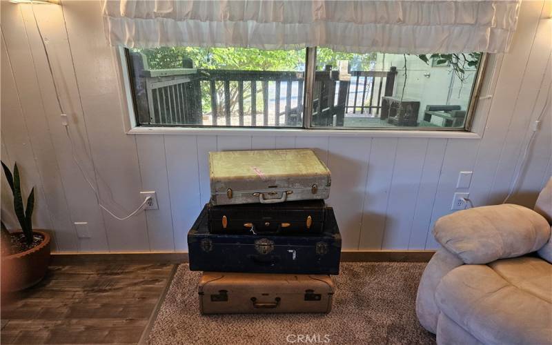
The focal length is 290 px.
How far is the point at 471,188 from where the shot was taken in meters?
1.75

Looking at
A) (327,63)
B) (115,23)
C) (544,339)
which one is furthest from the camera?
(327,63)

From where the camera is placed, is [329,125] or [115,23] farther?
[329,125]

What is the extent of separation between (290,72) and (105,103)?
3.22 feet

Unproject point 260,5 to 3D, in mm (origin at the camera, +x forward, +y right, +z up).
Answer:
(1284, -69, 746)

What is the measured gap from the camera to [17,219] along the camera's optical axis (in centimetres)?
169

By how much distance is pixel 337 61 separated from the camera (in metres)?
1.53

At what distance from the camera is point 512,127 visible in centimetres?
162

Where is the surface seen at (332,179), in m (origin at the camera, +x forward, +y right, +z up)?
(1.70, 0.33, -0.04)

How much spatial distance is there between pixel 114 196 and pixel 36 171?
419mm

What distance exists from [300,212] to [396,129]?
30.7 inches

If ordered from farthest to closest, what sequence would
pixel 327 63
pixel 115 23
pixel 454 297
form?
1. pixel 327 63
2. pixel 115 23
3. pixel 454 297

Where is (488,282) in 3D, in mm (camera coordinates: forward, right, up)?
(1077, 796, -411)

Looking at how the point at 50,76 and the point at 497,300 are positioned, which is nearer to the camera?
the point at 497,300

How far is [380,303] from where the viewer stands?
1.54 metres

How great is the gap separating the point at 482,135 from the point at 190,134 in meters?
1.63

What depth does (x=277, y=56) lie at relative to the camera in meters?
1.51

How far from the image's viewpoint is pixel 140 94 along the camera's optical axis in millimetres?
1555

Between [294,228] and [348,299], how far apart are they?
559 millimetres

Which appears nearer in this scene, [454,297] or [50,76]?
[454,297]

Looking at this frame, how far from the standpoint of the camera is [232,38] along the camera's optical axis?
4.41 feet

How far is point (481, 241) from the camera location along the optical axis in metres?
1.17

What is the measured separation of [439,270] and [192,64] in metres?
1.54
